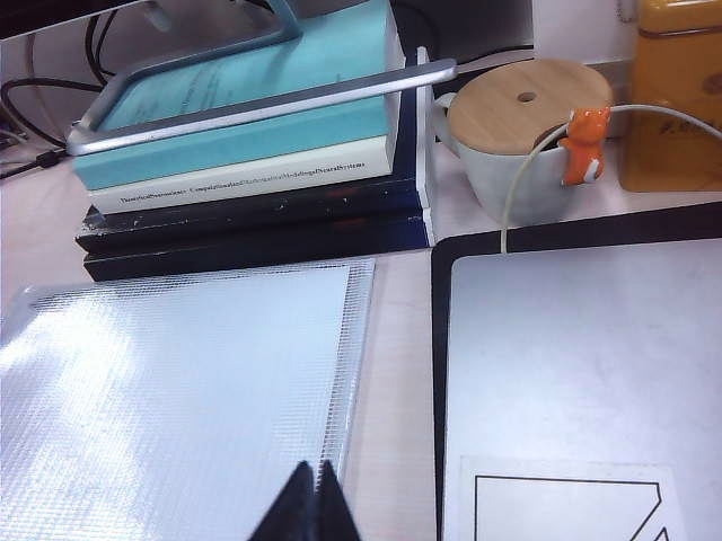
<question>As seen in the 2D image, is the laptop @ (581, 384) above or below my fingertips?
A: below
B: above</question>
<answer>B</answer>
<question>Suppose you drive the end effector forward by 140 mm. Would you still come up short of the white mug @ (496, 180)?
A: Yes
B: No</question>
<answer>A</answer>
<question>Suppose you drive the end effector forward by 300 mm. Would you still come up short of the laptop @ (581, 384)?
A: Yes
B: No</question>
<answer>B</answer>
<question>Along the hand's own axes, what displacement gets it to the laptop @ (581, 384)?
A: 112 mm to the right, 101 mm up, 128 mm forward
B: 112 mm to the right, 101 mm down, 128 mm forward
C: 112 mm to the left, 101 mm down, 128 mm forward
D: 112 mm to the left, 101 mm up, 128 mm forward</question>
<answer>B</answer>
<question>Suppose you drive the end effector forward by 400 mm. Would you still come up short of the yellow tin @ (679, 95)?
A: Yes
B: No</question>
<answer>B</answer>
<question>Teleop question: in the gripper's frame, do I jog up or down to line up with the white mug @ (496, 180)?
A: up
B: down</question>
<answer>B</answer>
